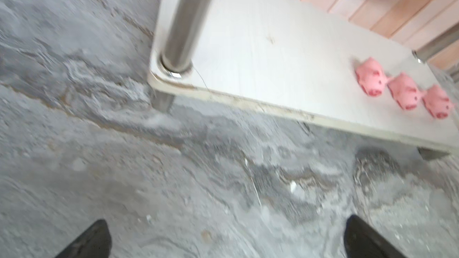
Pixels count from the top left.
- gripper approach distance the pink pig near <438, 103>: 23.5 centimeters
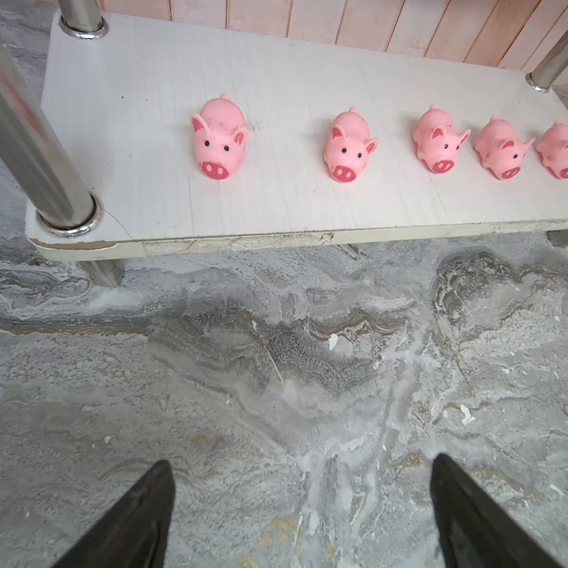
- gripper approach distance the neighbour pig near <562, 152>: 23.9 centimeters
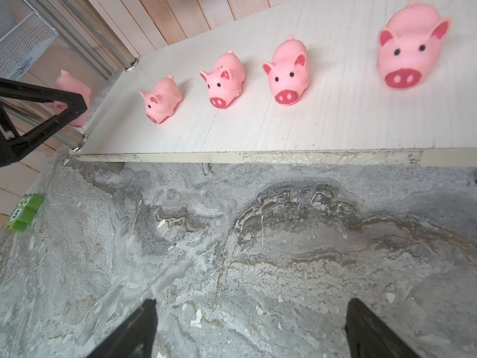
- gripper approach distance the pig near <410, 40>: 8.1 centimeters
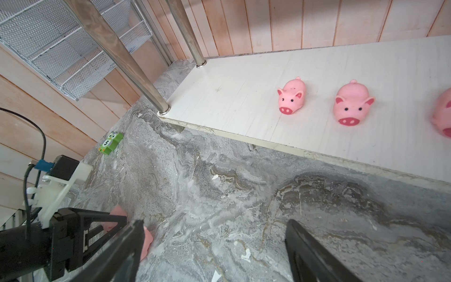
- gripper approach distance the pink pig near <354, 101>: 10.6 centimeters
